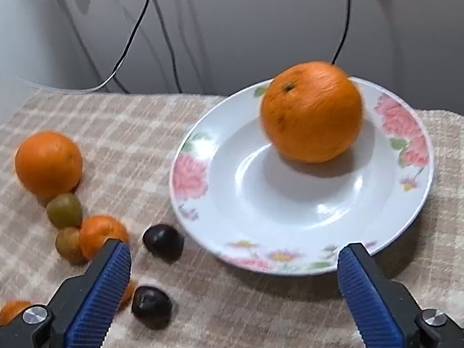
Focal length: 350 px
**Question:** To keep the tiny orange fruit @ (98, 228) from colliding with the large orange @ (312, 109), which sideways direction in the image should it not be moved, left or right?
**Answer:** Right.

**Question:** Suppose the tiny orange fruit @ (98, 228) stays put and the large orange @ (312, 109) is blown toward it. Would the large orange @ (312, 109) drift to the right in the photo?
**Answer:** No.

**Question:** Reading the picture upward from its lower edge, which comes last, the large orange @ (312, 109) or the tiny orange fruit @ (98, 228)?
**Answer:** The large orange.

